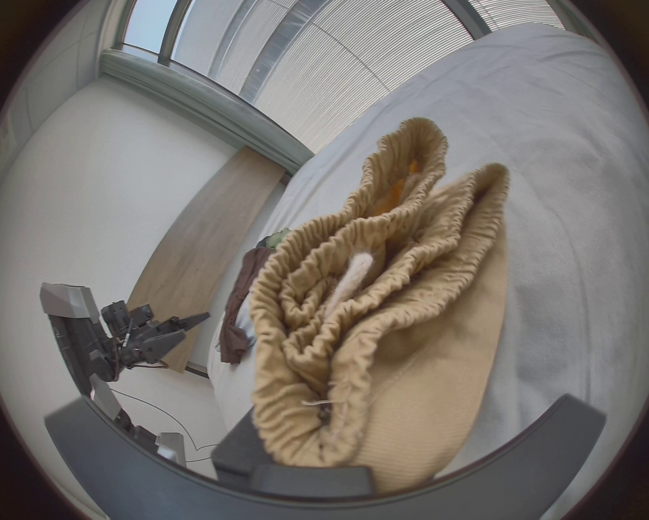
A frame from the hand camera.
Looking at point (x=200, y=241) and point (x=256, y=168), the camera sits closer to point (x=200, y=241).
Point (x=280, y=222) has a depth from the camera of 76.2 centimetres.
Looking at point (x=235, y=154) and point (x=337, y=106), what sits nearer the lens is point (x=337, y=106).
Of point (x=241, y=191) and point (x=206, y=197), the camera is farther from point (x=241, y=191).
